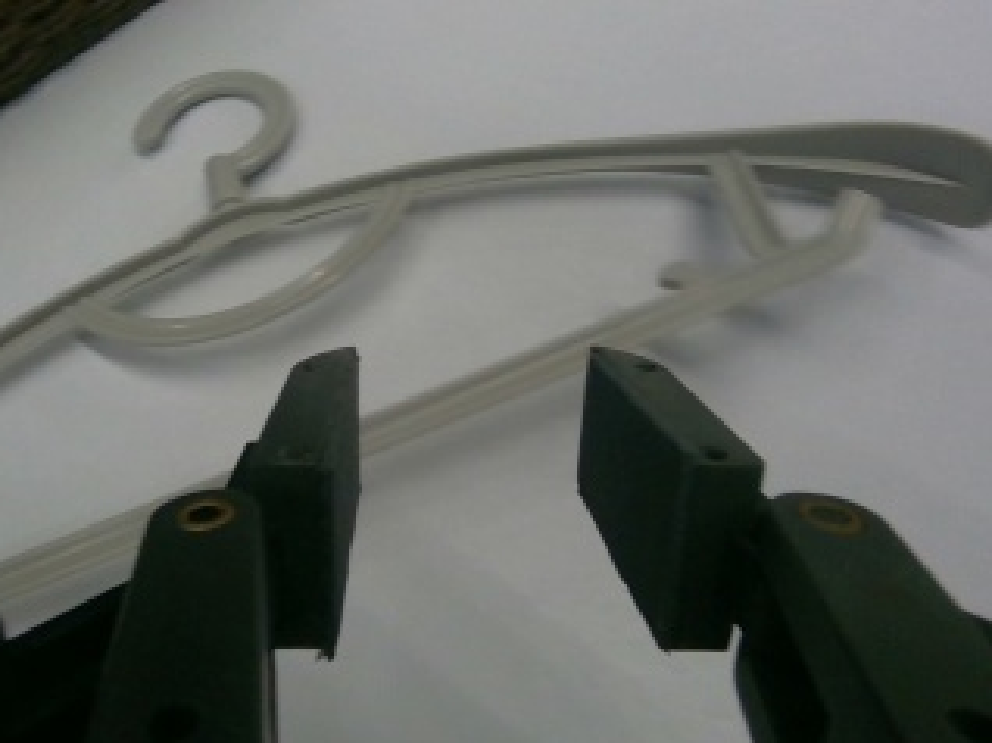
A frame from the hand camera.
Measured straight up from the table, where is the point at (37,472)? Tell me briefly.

It's 0.0 centimeters up.

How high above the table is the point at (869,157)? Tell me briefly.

Its height is 1.8 centimeters.

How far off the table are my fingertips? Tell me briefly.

The tips are 8.4 centimeters up.

